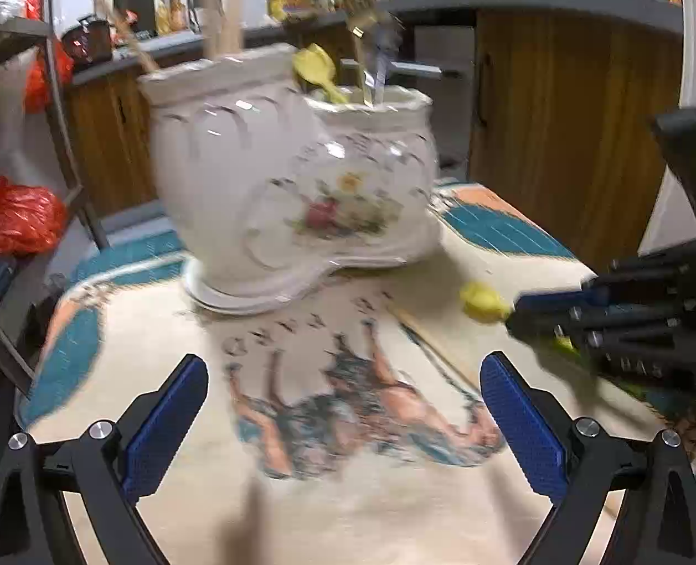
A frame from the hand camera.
**What's the depth to the spot at 479,112?
A: 29.5 cm B: 7.8 cm C: 15.1 cm D: 57.6 cm**
D

**When you look at this picture and think about how far things are from the camera, which would you say is nearer, the spot at 304,252 or the spot at 552,77?
A: the spot at 304,252 B: the spot at 552,77**
A

**What is the Euclidean distance between the spot at 248,17 and the spot at 304,252?
A: 131.9 cm B: 301.4 cm C: 455.6 cm D: 199.4 cm**
D

**in the picture how much farther away the spot at 150,286 is than the spot at 174,218
A: 6.8 cm B: 4.5 cm**
A

**If I'm looking through this camera, how far away is the spot at 248,17?
A: 79.3 cm B: 143.6 cm**
B

**What distance separates the spot at 174,218 from the spot at 479,112?
A: 62.2 cm B: 106.3 cm**
A

**Does the spot at 479,214 lie beyond 14 cm of the camera?
A: Yes B: No**
A

